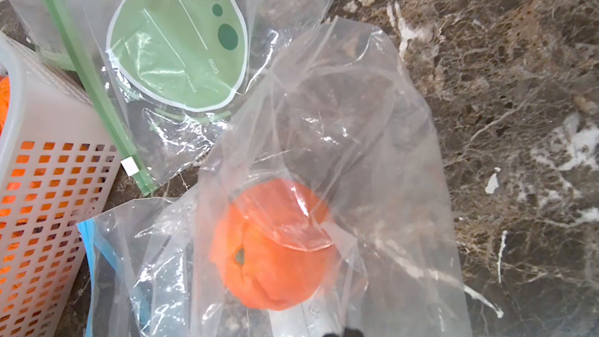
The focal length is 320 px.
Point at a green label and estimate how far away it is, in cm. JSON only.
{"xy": [178, 38], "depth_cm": 23.5}
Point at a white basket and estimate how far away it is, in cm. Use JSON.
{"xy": [55, 159], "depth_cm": 24.8}
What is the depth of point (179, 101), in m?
0.256
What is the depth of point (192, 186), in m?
0.281
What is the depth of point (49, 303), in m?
0.311
